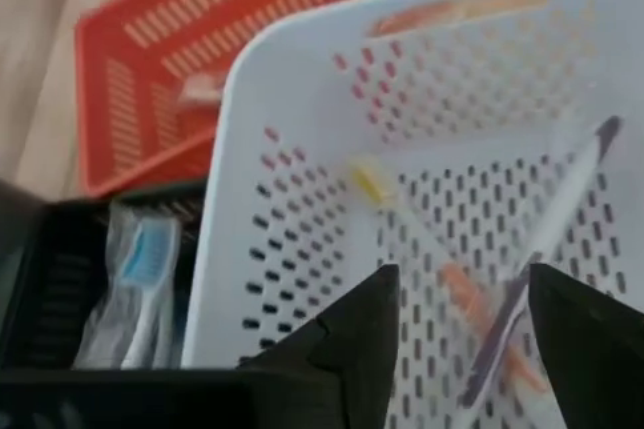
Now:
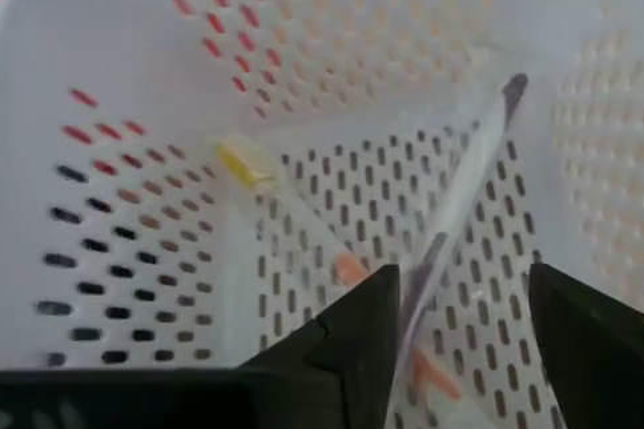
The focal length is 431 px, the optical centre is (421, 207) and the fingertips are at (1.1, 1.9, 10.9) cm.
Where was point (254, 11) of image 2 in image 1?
[394, 66]
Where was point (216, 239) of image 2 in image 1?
[345, 241]
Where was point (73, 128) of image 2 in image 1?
[265, 157]
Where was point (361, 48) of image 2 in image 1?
[474, 91]
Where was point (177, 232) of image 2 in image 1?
[322, 235]
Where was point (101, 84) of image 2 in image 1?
[283, 123]
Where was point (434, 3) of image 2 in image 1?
[542, 58]
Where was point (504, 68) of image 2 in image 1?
[600, 112]
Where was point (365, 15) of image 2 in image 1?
[481, 67]
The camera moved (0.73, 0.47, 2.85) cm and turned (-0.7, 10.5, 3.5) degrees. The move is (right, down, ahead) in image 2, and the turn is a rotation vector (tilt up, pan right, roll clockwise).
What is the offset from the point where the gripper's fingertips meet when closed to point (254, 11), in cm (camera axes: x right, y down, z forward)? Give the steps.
In image 1: (394, 66)
Lens distortion: small
With the camera's turn undone = (394, 66) rotated by (0.7, -10.5, -3.5) degrees = (303, 60)
Shift in x = 303 − 254 = 49 px
Pixels from centre = 303 − 421 = -118 px
Depth = (focal length × move right − pixels from centre × move ahead) ÷ shift = (431 × 0.73 − (-118) × 2.85) ÷ 49 = (314.63 − (-336.3)) ÷ 49 = 650.93 ÷ 49 = 13.3 cm
Right of the camera = (x − centre x) × depth ÷ focal length = (254 − 421) × 13.3 ÷ 431 = -5.2 cm
Down from the camera = (y − centre y) × depth ÷ focal length = (11 − 207) × 13.3 ÷ 431 = -6.0 cm
Offset = (right, down, depth) − fingertips = (-5.2, -6.0, 13.3) − (1.1, 1.9, 10.9) = (-6.3, -7.9, 2.4) cm
Is that point where the fingertips would close? no
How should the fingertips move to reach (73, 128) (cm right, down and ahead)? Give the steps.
In image 1: (265, 157)
Lens distortion: small
With the camera's turn undone = (265, 157) rotated by (0.7, -10.5, -3.5) degrees = (165, 160)
Shift in x = 165 − 73 = 92 px
Pixels from centre = 165 − 421 = -256 px
Depth = (focal length × move right − pixels from centre × move ahead) ÷ shift = (431 × 0.73 − (-256) × 2.85) ÷ 92 = (314.63 − (-729.6)) ÷ 92 = 1044.23 ÷ 92 = 11.4 cm
Right of the camera = (x − centre x) × depth ÷ focal length = (73 − 421) × 11.4 ÷ 431 = -9.2 cm
Down from the camera = (y − centre y) × depth ÷ focal length = (128 − 207) × 11.4 ÷ 431 = -2.1 cm
Offset = (right, down, depth) − fingertips = (-9.2, -2.1, 11.4) − (1.1, 1.9, 10.9) = (-10.3, -4.0, 0.5) cm
Is that point where the fingertips would close? no
